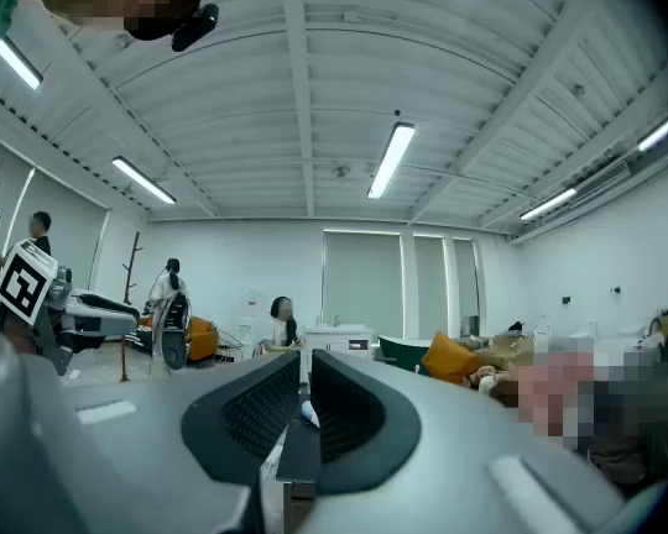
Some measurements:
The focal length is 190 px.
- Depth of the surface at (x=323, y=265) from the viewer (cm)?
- The depth is 328.8 cm.
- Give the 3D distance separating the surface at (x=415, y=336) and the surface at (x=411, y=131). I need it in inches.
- The distance is about 118.3 in.
